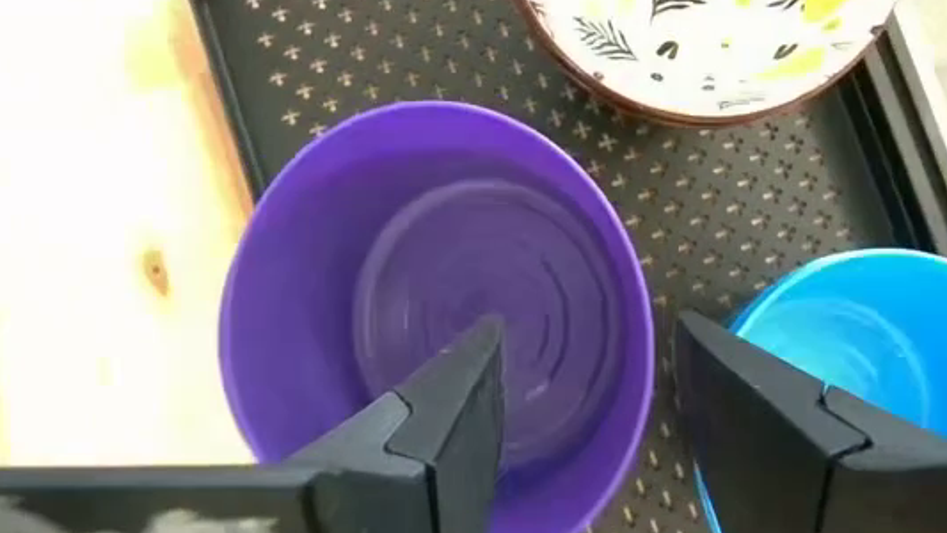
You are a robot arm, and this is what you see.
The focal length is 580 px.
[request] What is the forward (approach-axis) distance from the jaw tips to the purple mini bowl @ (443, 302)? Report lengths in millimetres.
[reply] ~95 mm
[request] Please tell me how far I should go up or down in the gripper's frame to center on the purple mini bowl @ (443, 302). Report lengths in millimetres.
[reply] down 37 mm
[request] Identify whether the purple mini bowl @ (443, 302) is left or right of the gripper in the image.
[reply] left
